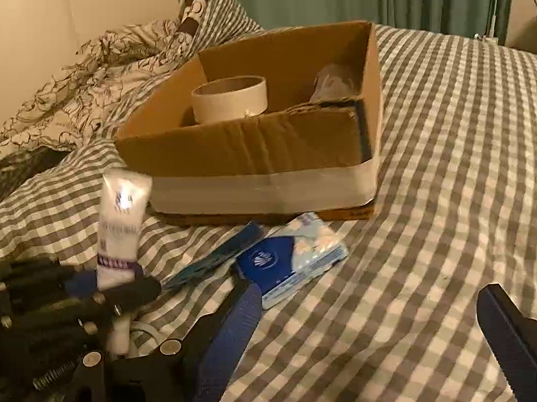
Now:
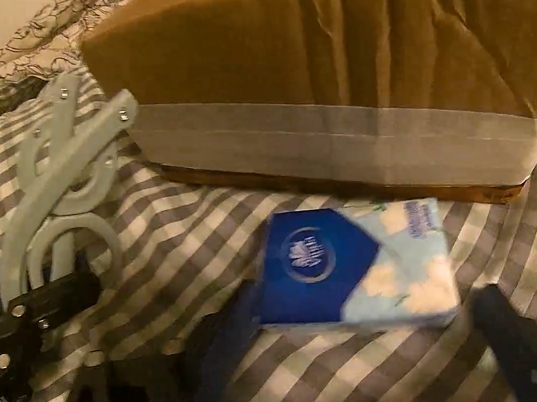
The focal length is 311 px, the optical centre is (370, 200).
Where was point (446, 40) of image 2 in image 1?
[288, 140]
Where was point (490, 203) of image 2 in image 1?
[356, 219]
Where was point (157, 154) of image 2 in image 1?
[159, 207]
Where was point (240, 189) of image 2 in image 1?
[214, 226]
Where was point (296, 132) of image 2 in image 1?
[236, 189]
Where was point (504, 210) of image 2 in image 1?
[365, 222]
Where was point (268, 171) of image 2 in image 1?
[226, 212]
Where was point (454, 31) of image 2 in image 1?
[291, 135]
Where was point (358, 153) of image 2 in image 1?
[268, 197]
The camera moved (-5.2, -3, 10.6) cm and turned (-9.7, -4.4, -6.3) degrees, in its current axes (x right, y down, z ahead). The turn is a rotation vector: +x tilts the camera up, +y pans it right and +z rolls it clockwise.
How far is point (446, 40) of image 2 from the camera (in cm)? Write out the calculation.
Match in image 1: (288, 140)
Lens distortion: too large to triangulate
Depth by eye ≈ 7.5 cm
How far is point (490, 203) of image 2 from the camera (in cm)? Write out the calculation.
Match in image 1: (356, 219)
Lens distortion: too large to triangulate
Depth by eye ≈ 14.2 cm
